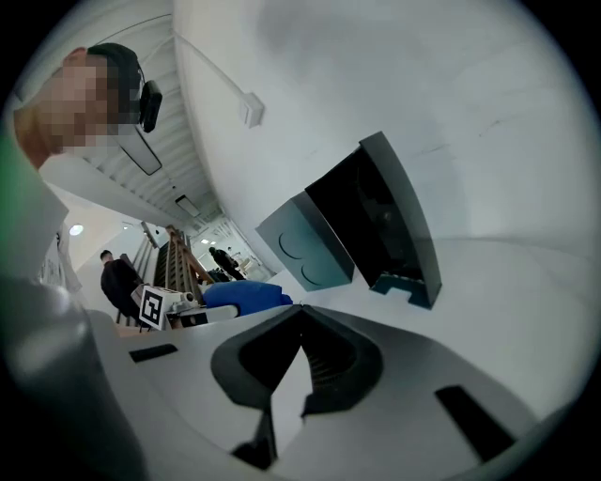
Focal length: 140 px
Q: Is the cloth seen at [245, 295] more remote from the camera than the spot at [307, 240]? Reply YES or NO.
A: NO.
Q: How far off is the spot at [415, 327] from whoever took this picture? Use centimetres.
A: 14.5
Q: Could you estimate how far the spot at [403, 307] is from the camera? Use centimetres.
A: 18.4
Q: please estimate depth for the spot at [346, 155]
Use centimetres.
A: 28.8
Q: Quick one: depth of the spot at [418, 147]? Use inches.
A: 6.7
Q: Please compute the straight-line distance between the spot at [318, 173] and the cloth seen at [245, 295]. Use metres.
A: 0.356
